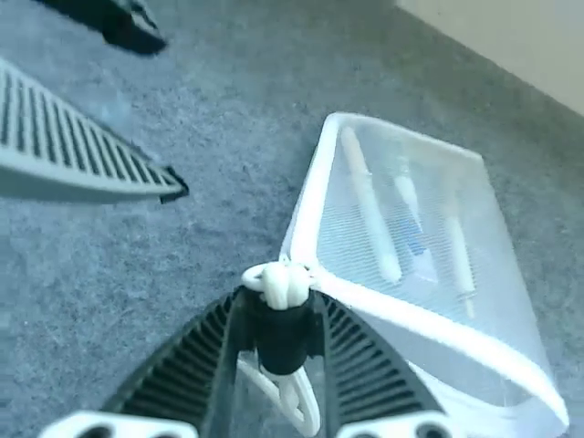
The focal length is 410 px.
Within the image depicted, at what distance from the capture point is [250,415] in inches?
8.35

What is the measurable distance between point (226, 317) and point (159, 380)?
1.08 inches

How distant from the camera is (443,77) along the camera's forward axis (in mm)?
413

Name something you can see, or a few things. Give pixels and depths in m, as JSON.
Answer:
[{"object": "pouch", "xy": [411, 247], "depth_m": 0.283}]

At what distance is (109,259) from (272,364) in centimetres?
15.9

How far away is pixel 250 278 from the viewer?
0.392ft

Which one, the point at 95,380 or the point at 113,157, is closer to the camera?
the point at 113,157

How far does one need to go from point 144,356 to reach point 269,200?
12.6cm

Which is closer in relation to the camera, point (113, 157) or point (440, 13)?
point (113, 157)

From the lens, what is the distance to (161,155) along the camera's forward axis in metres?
0.29

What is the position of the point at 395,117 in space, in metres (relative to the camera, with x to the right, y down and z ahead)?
(0.083, -0.090, 0.365)

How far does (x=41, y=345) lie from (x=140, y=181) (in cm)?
15.2

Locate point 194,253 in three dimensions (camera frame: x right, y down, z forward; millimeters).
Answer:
(-67, 21, 256)

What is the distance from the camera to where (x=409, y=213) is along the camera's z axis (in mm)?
291

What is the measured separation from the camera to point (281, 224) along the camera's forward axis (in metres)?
0.28

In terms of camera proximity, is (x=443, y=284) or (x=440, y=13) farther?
(x=440, y=13)

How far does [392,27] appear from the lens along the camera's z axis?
445 mm

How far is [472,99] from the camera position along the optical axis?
0.40 meters
